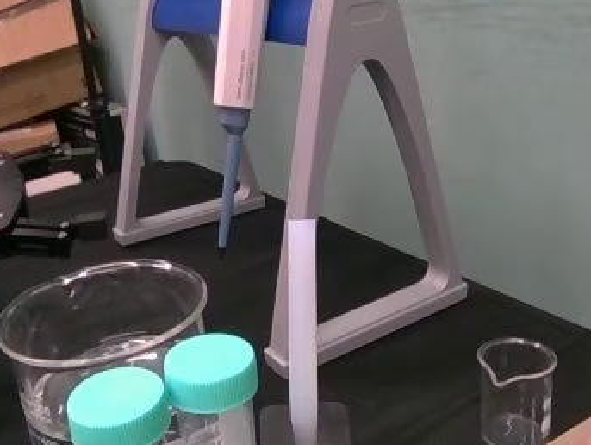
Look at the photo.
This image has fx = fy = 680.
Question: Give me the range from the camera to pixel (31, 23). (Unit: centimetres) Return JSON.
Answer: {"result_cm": 171.1}

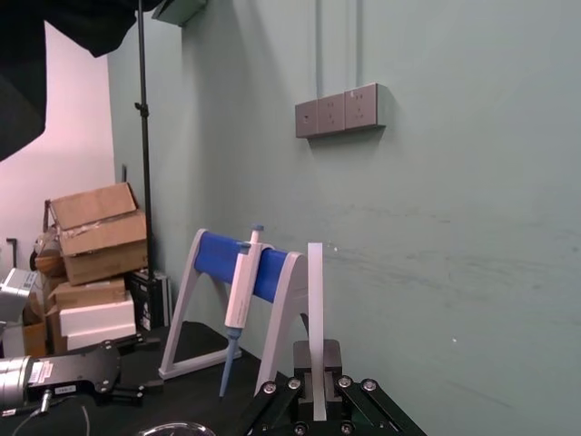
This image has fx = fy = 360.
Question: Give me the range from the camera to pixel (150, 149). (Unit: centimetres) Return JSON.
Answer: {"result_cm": 186.5}

